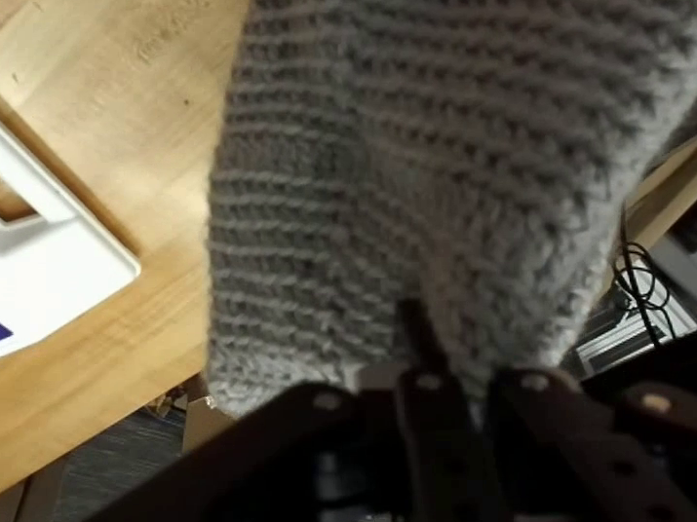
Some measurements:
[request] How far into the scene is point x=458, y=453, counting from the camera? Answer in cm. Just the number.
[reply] 10
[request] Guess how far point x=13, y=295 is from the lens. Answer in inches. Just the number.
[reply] 14
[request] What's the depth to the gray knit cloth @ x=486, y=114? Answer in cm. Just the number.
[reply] 15
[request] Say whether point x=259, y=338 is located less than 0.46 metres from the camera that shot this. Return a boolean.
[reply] True
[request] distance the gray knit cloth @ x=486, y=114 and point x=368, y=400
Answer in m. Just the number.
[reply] 0.06
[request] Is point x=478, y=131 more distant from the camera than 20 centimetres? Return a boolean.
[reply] False
